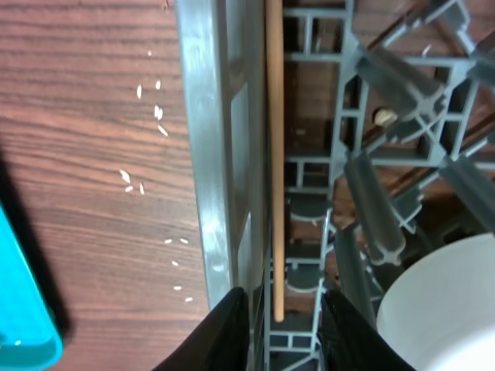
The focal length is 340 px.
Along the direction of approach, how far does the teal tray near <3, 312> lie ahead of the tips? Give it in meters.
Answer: Roughly 0.14 m
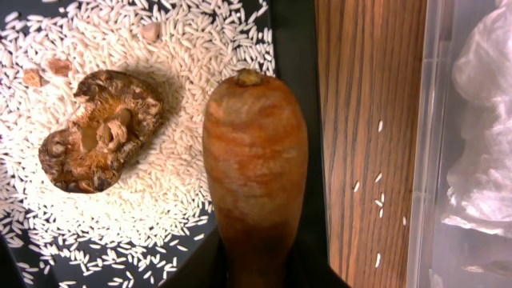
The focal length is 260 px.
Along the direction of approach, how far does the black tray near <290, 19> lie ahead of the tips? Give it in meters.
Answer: Roughly 0.08 m
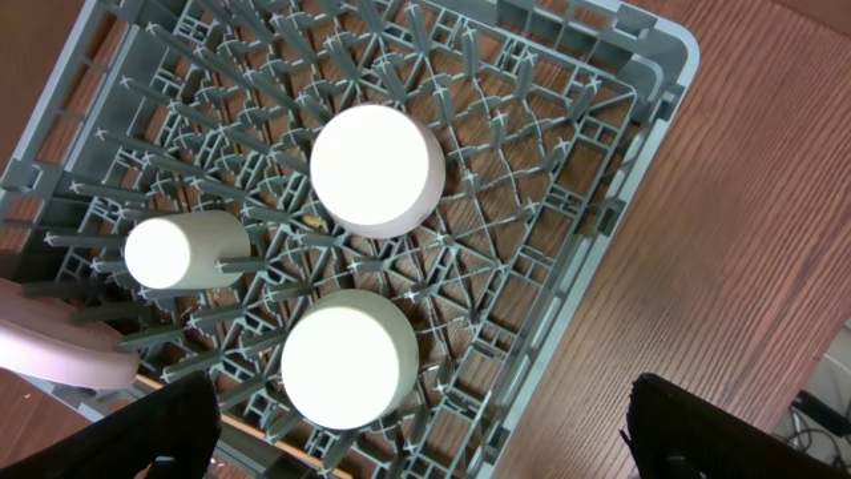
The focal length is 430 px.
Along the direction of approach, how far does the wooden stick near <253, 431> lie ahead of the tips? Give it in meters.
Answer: Roughly 0.23 m
